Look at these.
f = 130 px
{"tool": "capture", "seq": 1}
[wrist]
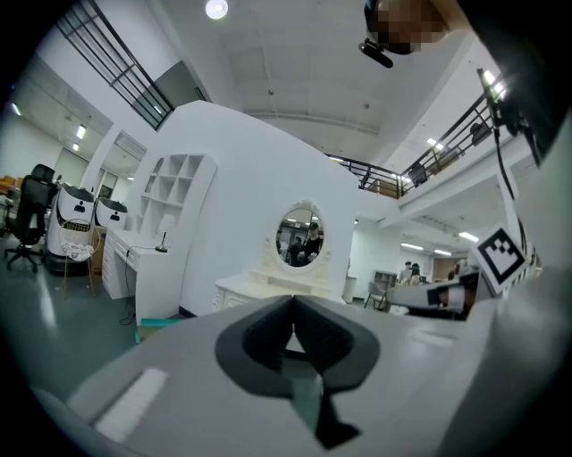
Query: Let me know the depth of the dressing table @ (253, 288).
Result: About 0.91 m
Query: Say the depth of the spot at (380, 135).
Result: About 3.66 m
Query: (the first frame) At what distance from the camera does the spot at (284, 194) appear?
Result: About 1.34 m
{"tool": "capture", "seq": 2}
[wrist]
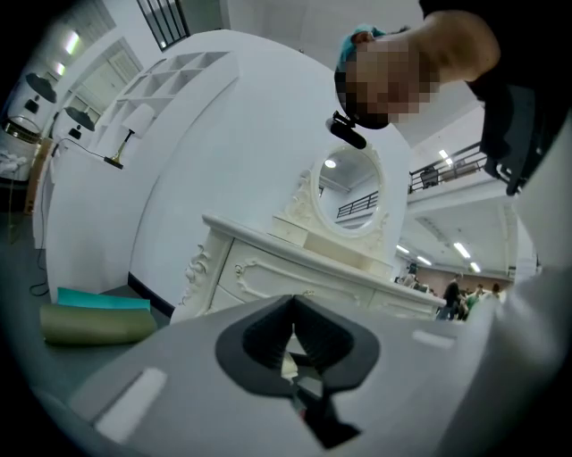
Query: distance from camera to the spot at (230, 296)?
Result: About 0.26 m
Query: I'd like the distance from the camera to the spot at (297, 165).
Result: About 0.73 m
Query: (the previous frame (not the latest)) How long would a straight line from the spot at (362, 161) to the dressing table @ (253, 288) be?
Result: About 6.10 m
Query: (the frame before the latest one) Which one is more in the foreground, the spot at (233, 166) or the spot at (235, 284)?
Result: The spot at (235, 284)
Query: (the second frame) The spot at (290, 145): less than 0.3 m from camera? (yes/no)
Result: No
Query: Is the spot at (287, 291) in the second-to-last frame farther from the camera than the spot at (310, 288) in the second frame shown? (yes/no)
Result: Yes
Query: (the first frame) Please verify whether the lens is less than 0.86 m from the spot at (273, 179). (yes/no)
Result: No
